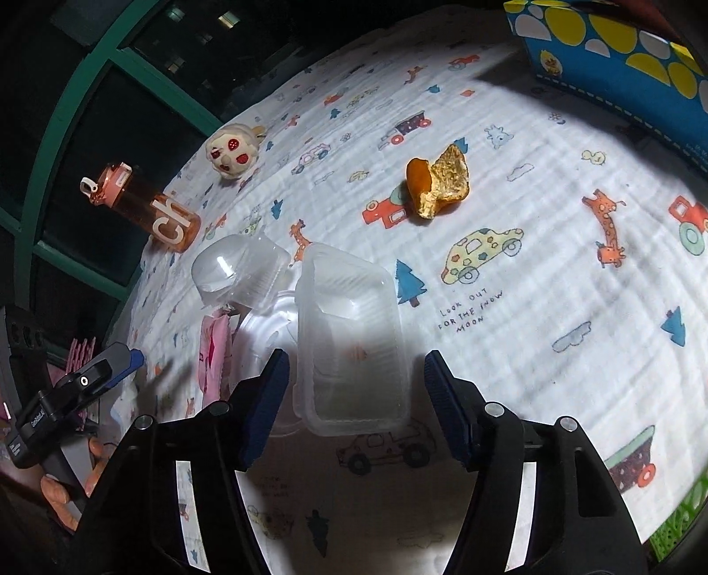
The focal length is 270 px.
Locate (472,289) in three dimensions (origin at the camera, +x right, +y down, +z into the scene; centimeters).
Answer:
(5.9, 0.2, 13.1)

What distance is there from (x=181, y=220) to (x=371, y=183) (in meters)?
0.348

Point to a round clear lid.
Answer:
[270,331]

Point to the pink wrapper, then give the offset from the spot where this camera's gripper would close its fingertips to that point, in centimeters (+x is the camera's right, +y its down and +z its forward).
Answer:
(212, 354), offset (-8.2, 0.2, 0.6)

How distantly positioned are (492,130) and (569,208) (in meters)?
0.090

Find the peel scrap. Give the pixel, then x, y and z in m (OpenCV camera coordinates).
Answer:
[438, 185], at (0.048, -0.059, 0.149)

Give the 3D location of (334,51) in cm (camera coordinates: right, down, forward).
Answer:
(-4.7, -50.9, 42.9)

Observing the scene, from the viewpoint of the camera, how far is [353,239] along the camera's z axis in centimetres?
19.2

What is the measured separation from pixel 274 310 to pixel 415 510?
156 mm

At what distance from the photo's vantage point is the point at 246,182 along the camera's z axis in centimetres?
36.7

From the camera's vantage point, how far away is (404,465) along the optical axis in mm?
111

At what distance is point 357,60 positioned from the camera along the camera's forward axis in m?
0.387

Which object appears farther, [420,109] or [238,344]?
[420,109]

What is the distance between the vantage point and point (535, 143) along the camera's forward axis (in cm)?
13.7

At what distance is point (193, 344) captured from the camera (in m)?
0.266

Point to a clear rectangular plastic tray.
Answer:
(349, 345)

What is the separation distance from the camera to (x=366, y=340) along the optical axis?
153 millimetres

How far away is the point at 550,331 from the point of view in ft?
0.325

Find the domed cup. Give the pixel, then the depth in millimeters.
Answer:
[234,274], 164 millimeters

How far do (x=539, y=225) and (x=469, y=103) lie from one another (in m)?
0.145

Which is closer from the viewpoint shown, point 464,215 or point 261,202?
point 464,215
